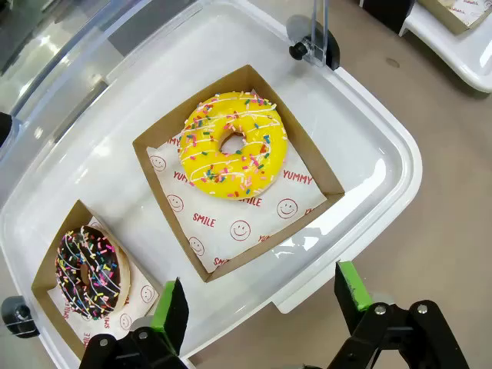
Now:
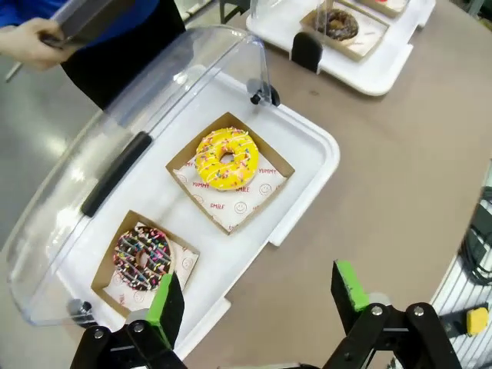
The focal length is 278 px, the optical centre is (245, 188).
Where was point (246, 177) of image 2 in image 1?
[256, 186]
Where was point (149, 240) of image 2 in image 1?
[93, 255]
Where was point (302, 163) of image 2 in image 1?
[359, 177]
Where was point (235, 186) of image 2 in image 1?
[236, 197]
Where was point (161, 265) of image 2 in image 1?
[105, 296]
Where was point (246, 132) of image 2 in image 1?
[273, 105]
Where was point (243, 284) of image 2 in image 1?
[222, 342]
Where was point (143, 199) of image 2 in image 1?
[104, 183]
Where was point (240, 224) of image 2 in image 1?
[232, 261]
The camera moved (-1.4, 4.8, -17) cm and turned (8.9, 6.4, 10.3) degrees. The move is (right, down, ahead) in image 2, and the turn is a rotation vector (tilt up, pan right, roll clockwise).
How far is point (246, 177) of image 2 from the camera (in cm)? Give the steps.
Match in image 1: (256, 186)
Lens distortion: small
Without the rotation = (256, 186) rotated by (-8.9, -6.4, -10.3) degrees = (228, 230)
Parallax in y = 230 − 177 = 53 px
Pixels from centre = 230 − 188 = 42 px
Depth = (focal length × move down − pixels from centre × move ahead) / parallax = (278 × 4.8 − 42 × (-17)) / 53 = (1334.4 − (-714)) / 53 = 2048.4 / 53 = 38.6 cm
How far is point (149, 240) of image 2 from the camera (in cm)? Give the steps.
Match in image 1: (93, 255)
Lens distortion: too large to triangulate
Depth ≈ 36.2 cm
